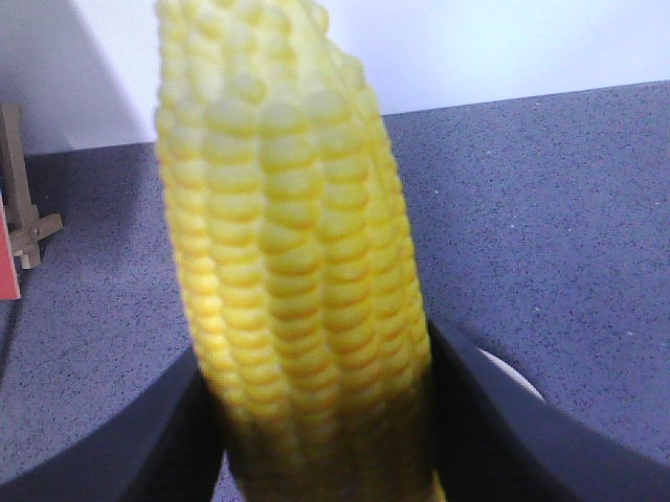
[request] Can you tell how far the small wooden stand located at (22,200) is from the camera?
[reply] About 53.1 cm.
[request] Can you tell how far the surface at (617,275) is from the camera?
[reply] About 43.1 cm.
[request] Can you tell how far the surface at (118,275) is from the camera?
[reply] About 52.5 cm.
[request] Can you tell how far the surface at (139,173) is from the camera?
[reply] About 59.0 cm.
